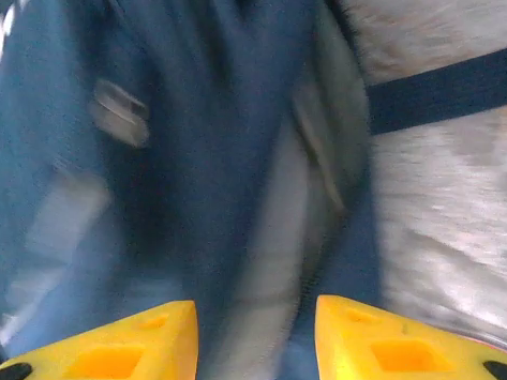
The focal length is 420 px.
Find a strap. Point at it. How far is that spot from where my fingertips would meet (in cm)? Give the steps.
Where the fingertips would meet: pixel (256, 319), depth ~ 9.3 cm
Strap: pixel (492, 80), depth ~ 17.8 cm
Forward = object depth - fingertip depth = 17.8 - 9.3 = 8.5 cm
Right of the fingertips ~ 10.2 cm
Down from the fingertips ~ -7.0 cm
Straight-line distance = sqrt(forward**2 + right**2 + down**2) = sqrt(8.5**2 + 10.2**2 + (-7.0)**2) = 15.0 cm
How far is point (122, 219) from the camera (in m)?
0.176
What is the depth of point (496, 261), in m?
0.175
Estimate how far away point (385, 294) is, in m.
0.198
